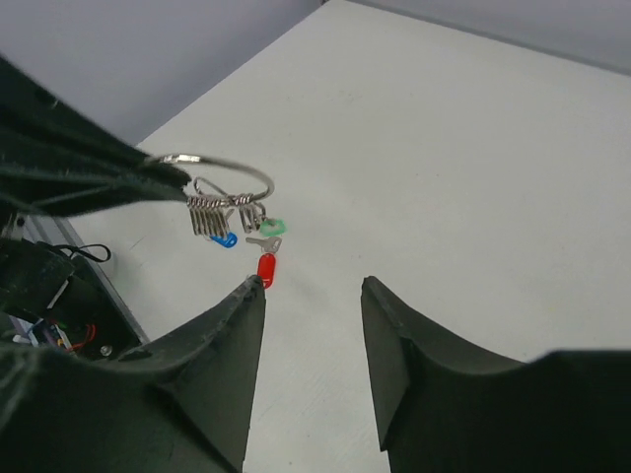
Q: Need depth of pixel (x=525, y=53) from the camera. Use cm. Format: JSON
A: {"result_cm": 60.0}
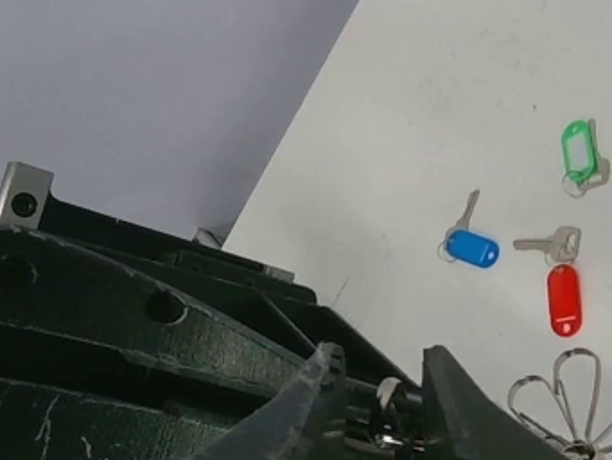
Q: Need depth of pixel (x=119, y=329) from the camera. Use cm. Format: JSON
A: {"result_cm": 16.2}
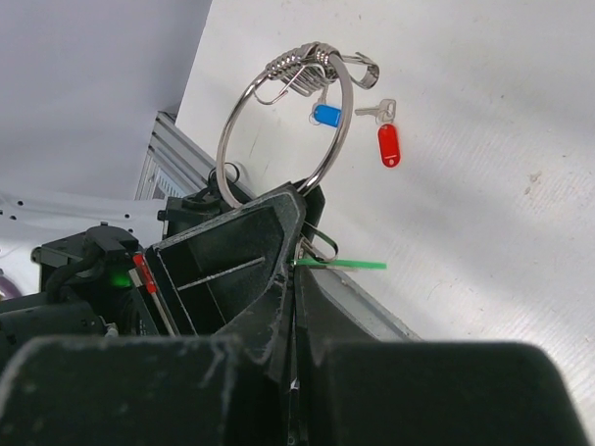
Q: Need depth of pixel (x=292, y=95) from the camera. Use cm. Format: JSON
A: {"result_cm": 52.2}
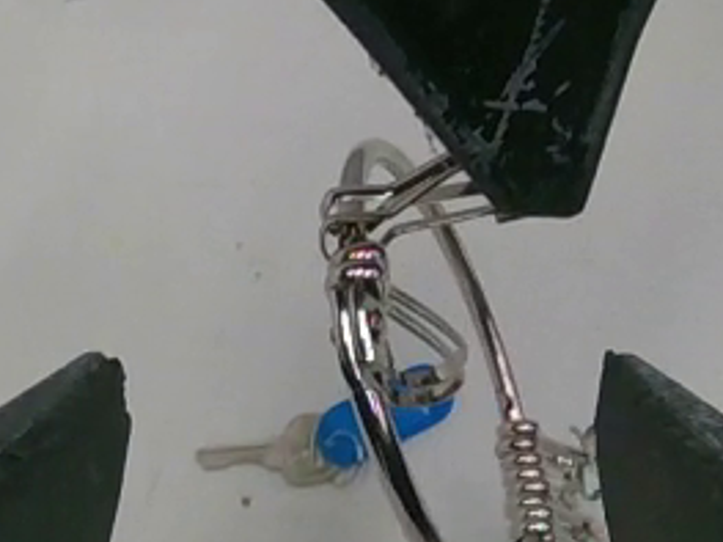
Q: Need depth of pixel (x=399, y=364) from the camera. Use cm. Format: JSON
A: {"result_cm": 36.5}
